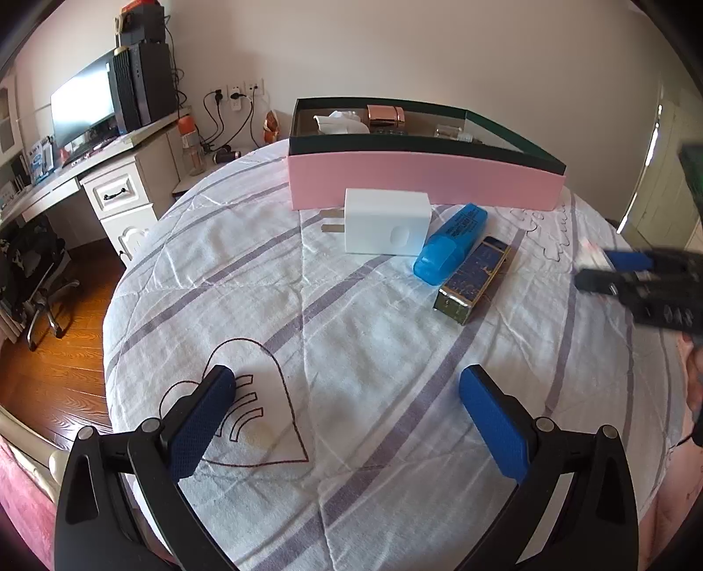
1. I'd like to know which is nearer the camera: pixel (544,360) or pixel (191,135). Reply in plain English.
Pixel (544,360), I think.
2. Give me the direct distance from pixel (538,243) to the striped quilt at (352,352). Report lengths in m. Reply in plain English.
~0.184 meters
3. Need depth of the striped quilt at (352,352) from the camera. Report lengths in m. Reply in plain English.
0.117 meters or so.
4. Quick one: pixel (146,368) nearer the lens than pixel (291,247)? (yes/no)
Yes.
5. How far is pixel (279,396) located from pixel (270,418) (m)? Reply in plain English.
About 0.010 meters.
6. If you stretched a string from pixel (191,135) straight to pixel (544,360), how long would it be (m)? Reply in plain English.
approx 1.167 meters
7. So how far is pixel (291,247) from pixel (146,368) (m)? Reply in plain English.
I'd say 0.112 meters.
